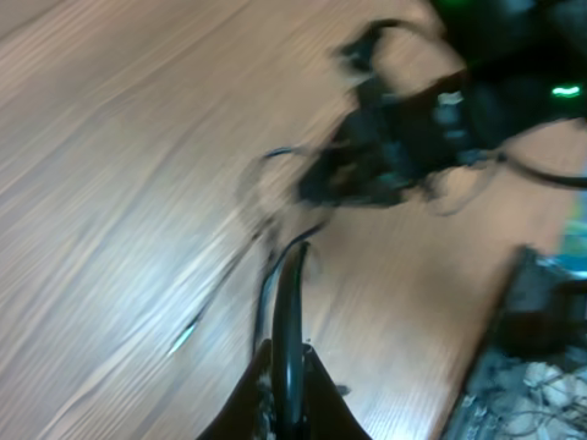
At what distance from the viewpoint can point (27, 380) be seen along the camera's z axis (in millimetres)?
396

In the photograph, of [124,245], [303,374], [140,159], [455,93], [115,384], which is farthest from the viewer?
[140,159]

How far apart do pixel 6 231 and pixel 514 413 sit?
64.6cm

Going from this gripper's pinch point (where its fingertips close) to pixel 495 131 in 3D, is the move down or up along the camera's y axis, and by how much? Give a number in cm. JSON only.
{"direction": "up", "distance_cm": 8.9}

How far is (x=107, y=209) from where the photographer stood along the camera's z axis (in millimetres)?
473

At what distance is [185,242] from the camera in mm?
484

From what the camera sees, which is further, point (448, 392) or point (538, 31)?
point (448, 392)

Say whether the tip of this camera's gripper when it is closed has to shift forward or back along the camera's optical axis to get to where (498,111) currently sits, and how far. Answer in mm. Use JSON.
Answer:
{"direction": "forward", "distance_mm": 142}

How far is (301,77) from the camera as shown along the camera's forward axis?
61.6 cm

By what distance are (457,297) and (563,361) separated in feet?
0.515

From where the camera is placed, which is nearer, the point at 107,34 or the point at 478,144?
the point at 478,144

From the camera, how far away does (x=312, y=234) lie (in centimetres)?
53.2

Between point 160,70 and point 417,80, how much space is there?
1.374ft

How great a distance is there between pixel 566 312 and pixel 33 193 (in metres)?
0.602

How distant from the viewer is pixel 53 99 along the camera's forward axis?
502 millimetres

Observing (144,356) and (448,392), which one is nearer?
(144,356)

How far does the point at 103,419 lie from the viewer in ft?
1.316

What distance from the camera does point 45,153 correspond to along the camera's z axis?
477 millimetres

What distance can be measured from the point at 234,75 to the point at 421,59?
0.341 m

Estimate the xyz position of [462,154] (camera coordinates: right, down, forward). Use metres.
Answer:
(0.111, -0.043, 0.260)

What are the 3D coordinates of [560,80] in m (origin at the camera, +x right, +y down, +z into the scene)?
(0.146, -0.077, 0.216)

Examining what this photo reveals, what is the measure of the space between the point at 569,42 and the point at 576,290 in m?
0.321

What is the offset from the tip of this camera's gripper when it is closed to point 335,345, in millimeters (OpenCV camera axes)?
(53, 120, 394)

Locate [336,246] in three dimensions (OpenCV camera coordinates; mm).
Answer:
(58, 35, 535)

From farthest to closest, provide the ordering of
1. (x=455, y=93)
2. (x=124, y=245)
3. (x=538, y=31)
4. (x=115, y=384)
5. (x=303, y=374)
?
(x=124, y=245) > (x=115, y=384) > (x=455, y=93) > (x=538, y=31) > (x=303, y=374)

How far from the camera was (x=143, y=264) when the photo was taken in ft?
1.518

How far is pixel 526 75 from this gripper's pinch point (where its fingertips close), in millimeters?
218
